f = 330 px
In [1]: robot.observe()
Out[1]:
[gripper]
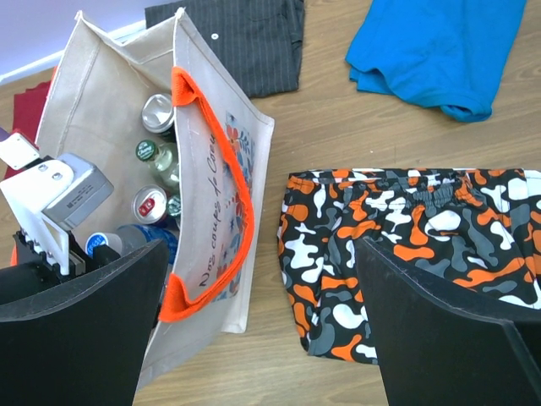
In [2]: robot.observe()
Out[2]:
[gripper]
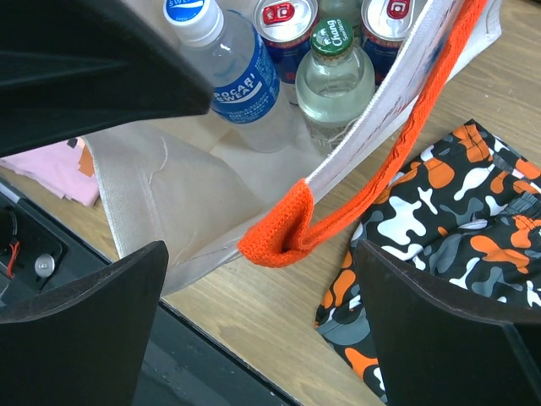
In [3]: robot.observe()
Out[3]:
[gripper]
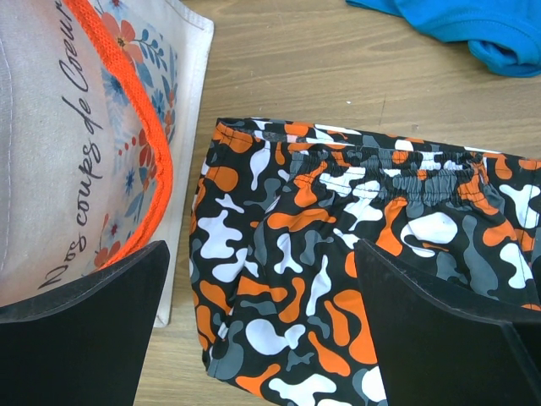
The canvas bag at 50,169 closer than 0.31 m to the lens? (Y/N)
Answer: Y
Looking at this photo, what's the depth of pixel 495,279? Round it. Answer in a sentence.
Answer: Looking through the camera, pixel 495,279 is about 0.26 m away.
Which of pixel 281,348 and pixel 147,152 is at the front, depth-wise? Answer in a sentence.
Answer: Between pixel 281,348 and pixel 147,152, the lens is nearest to pixel 147,152.
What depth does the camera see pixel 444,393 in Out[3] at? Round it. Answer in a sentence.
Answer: The photo places pixel 444,393 in Out[3] at a depth of 0.07 m.
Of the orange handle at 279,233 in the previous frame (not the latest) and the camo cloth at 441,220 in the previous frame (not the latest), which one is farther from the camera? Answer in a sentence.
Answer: Between the camo cloth at 441,220 in the previous frame (not the latest) and the orange handle at 279,233 in the previous frame (not the latest), the one lying at greater depth is the camo cloth.
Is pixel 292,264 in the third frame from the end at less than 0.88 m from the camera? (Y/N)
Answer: Y
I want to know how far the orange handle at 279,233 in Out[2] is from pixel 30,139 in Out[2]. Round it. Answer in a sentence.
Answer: Going straight from the orange handle at 279,233 in Out[2] to pixel 30,139 in Out[2] covers 0.09 m.
